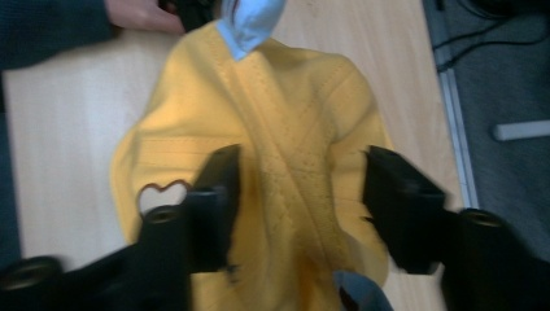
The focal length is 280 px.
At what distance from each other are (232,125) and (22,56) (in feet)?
1.144

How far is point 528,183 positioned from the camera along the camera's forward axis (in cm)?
125.5

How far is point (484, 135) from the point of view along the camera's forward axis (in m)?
1.230

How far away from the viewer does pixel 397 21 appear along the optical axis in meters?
0.455

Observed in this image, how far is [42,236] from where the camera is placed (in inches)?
12.59

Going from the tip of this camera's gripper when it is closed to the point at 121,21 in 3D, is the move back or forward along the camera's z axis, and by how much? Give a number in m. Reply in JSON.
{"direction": "forward", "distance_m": 0.214}

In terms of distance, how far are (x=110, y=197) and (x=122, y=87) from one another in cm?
13.7

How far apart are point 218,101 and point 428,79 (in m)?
0.448

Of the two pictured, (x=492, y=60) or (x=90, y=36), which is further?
(x=492, y=60)

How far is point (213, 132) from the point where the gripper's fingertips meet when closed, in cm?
3.9

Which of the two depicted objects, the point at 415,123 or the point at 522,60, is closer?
the point at 415,123

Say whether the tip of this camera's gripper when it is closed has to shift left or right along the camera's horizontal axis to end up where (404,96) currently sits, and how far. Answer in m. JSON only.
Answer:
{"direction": "right", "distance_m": 0.196}

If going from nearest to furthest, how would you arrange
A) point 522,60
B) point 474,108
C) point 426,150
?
point 426,150
point 474,108
point 522,60

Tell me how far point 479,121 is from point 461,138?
0.427 feet

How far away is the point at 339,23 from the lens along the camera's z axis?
43.3cm

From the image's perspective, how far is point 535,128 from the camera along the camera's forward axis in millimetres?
1250

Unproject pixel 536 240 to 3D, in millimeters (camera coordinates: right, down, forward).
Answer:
(1150, 375, 1232)

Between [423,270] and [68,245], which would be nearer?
[423,270]

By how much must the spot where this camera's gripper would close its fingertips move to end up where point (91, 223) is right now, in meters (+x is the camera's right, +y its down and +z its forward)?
(-0.226, 0.075, 0.219)

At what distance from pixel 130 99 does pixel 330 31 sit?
0.301m

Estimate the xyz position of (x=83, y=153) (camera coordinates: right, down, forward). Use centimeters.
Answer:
(-23.0, -0.2, 33.7)

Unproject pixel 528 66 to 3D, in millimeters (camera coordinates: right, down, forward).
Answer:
(1197, -417, 1321)

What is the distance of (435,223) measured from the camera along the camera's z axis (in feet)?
0.238

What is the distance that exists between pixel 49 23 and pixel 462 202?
0.604 metres

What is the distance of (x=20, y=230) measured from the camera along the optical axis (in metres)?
0.317

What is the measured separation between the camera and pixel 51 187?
1.071 ft

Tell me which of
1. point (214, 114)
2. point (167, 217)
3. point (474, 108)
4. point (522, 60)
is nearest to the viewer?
point (167, 217)
